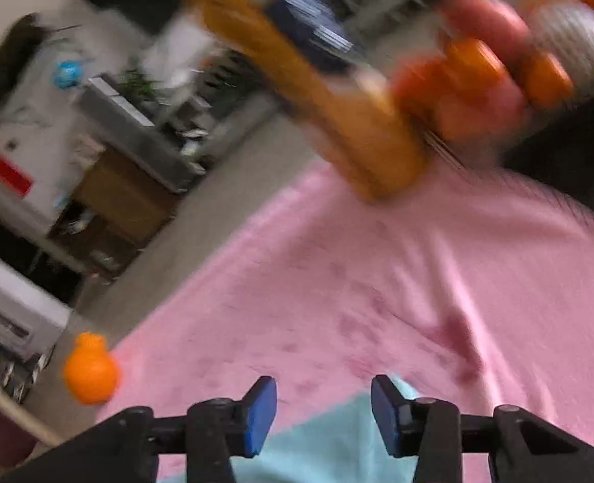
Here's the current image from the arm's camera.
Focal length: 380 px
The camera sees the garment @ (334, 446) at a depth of 8.7 inches.
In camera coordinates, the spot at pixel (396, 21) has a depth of 74.7 inches.
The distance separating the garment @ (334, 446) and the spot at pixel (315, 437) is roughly 0.8 inches.
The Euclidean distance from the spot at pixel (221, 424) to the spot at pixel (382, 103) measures 10.8 inches.
